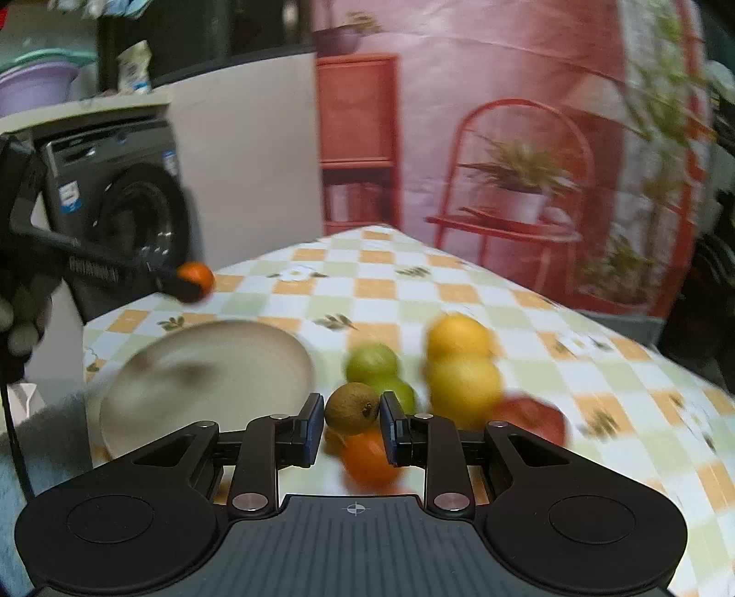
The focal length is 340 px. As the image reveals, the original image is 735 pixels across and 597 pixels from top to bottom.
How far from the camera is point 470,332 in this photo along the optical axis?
281 mm

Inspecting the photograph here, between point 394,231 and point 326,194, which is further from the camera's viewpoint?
point 326,194

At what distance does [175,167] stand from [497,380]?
1355 mm

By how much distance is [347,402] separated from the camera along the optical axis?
14.3cm

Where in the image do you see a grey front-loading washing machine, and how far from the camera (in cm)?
(115, 198), 81.3 cm

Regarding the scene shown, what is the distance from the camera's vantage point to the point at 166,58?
1.000 m

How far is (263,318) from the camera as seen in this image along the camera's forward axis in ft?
1.307

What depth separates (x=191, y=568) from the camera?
0.126 ft

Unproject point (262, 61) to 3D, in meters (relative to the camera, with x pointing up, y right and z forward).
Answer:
(0.914, -0.313, 0.920)

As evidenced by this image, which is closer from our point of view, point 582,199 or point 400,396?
point 400,396

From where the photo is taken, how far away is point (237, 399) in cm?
28.3

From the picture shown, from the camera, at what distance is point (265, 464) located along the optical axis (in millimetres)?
72

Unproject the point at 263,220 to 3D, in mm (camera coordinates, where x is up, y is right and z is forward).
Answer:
(386, -338, 1249)

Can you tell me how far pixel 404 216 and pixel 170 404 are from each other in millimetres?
756

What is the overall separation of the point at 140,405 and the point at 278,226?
1.081m

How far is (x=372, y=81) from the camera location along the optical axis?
0.685 metres

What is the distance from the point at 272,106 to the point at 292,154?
199mm

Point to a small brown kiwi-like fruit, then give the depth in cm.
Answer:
(352,408), 14.2 cm

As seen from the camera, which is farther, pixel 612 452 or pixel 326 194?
pixel 326 194
